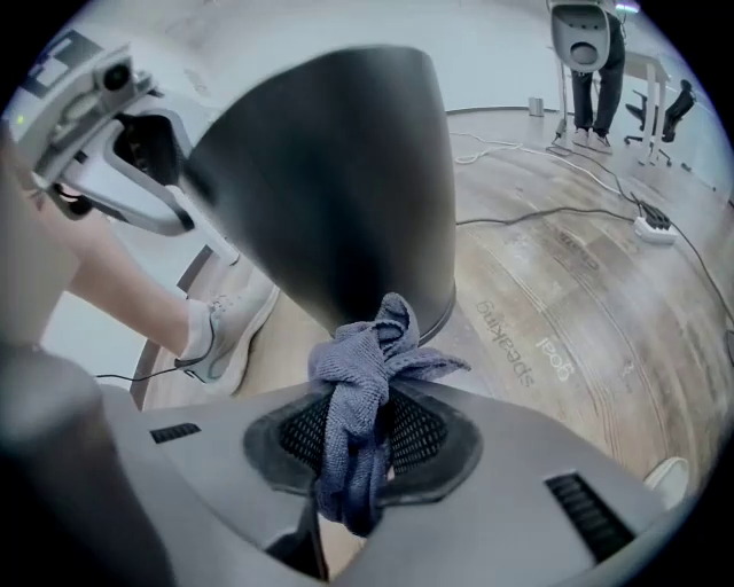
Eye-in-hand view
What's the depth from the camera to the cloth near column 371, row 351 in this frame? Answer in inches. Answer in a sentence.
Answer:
I'd estimate 3.7 inches.
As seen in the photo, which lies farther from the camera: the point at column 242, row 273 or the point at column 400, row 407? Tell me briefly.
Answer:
The point at column 242, row 273, I'd say.
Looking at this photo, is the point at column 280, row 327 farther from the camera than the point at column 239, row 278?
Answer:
No
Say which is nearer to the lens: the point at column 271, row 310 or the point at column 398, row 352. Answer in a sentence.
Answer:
The point at column 398, row 352 is the nearer one.
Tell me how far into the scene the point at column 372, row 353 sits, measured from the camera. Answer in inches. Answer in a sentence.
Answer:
Its depth is about 3.7 inches.
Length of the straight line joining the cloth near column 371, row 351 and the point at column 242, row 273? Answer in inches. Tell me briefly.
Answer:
Approximately 27.0 inches.
